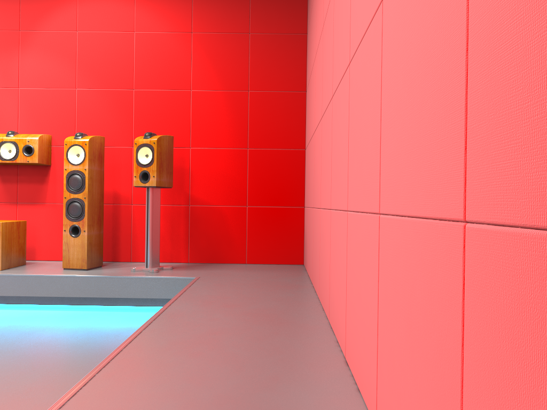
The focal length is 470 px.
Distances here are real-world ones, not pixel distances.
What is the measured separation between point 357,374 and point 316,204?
1588 millimetres

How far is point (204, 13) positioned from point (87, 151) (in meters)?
1.59

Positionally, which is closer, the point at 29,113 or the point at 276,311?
the point at 276,311

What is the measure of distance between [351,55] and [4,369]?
2028 mm

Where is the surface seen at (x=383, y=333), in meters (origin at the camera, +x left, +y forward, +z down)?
(-0.24, 1.04, 0.28)

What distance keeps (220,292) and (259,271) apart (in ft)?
3.04

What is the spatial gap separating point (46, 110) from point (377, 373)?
3.93m

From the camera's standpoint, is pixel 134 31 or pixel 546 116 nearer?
pixel 546 116

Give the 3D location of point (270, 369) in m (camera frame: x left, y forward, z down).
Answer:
(0.01, 1.49, 0.52)

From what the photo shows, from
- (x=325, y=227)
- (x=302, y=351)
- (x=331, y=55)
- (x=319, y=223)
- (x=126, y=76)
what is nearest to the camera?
(x=302, y=351)

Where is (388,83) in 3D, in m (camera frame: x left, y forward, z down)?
(-0.25, 1.03, -0.26)

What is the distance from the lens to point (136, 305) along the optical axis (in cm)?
352

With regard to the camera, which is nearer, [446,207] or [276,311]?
[446,207]

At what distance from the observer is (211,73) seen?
4.11 m

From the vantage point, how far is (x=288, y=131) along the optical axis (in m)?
4.10

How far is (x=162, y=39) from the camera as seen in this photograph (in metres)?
4.11

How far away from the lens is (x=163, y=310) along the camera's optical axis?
2.28 metres

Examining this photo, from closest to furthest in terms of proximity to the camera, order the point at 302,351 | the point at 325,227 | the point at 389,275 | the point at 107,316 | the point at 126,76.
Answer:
the point at 389,275 < the point at 302,351 < the point at 325,227 < the point at 107,316 < the point at 126,76

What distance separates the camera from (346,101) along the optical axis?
166 cm

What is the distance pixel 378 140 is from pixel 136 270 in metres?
2.84

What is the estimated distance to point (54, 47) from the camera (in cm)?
411

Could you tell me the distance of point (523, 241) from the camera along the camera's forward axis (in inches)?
17.9

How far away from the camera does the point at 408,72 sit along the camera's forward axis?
34.3 inches
